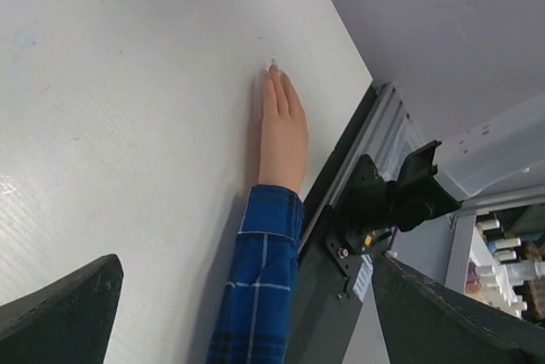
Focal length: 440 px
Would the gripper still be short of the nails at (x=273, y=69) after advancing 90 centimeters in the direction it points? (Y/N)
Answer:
N.
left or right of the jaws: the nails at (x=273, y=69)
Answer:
Right.
